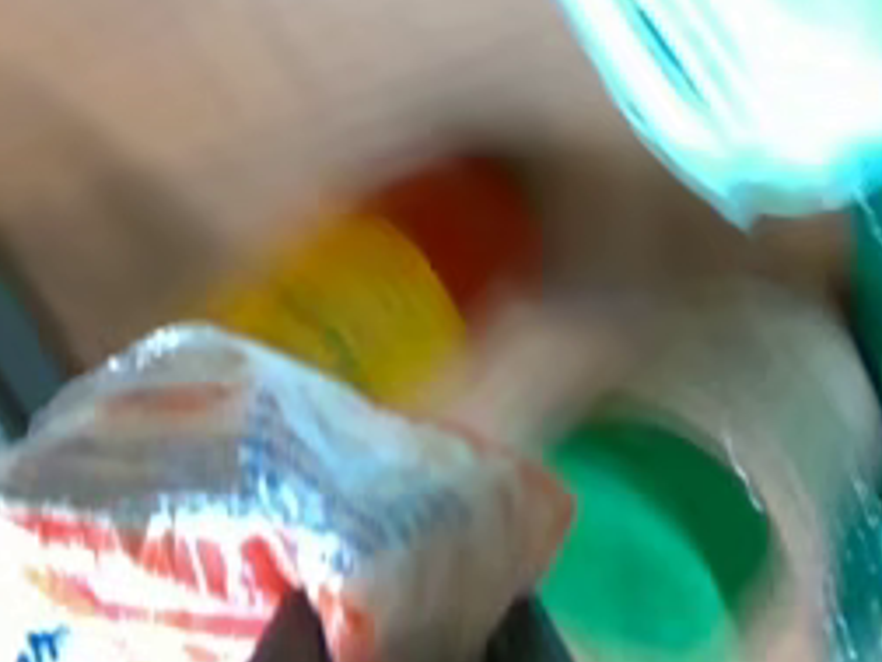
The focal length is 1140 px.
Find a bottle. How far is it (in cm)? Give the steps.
Position in the image: (372, 295)
Edges: (342, 216), (446, 365)
Apparent span = sqrt((446 - 342)**2 + (365 - 216)**2) = 182 px
Physical span ~ 4.8 cm
Depth = focal length * physical span / apparent span = 1140 * 4.8 / 182 = 30.1 cm
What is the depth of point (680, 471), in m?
0.243
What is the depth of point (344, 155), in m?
0.365
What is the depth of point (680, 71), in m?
0.246
